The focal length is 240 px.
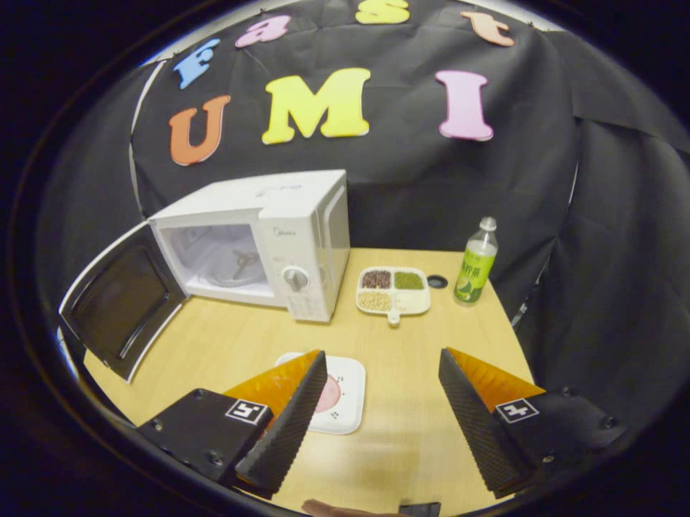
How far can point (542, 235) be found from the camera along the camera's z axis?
595mm

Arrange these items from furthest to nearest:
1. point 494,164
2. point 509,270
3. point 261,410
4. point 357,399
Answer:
point 509,270, point 494,164, point 357,399, point 261,410

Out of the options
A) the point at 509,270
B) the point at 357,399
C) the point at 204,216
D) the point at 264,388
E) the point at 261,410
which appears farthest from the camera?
the point at 509,270

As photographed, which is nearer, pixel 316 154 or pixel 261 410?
pixel 261 410

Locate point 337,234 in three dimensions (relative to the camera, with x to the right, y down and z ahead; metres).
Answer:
(-0.016, -0.056, 0.476)

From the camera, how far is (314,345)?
391 millimetres

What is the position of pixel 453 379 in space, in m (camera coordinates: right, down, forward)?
(0.057, 0.075, 0.098)

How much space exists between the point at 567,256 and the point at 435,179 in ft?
1.913

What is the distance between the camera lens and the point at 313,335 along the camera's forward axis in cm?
41.3

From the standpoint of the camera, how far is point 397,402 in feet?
0.900

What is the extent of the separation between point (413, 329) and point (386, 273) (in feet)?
0.612

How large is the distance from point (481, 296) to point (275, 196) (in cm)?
51.0

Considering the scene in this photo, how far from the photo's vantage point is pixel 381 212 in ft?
2.276

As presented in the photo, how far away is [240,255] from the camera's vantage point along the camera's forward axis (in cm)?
60.7

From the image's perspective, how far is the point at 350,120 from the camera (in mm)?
559

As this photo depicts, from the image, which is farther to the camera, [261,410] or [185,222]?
[185,222]

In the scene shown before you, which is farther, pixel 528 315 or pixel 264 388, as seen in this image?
pixel 528 315

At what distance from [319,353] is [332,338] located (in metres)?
0.287

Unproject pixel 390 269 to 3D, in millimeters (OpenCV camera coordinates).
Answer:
(114, 32, 569)

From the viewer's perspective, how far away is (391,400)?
280mm

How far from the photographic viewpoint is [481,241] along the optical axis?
0.361 m

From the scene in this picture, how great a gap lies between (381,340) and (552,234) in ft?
2.483

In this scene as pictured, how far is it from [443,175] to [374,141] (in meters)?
0.230
